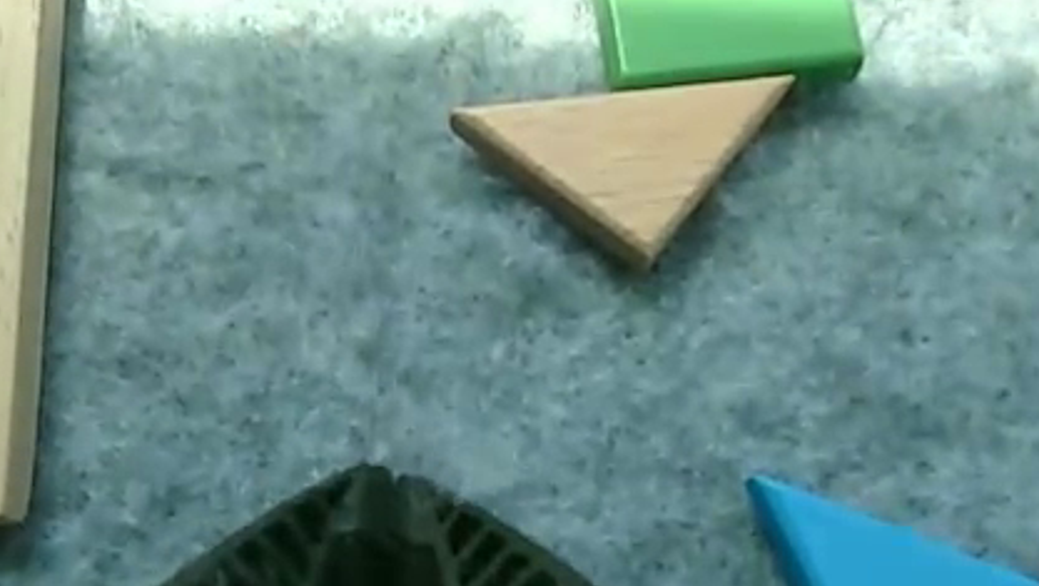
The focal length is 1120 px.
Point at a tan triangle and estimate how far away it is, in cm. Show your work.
Location: (624, 163)
Edges: (620, 91), (636, 267)
Size in pixels = √((636 - 620)² + (267 - 91)²) = 177 px
Physical size ≈ 2.5 cm
Depth = focal length · physical size / size in pixels = 1120 · 2.5 / 177 = 15.8 cm
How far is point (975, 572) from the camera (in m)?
0.139
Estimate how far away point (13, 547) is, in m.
0.151
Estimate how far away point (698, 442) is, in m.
0.152
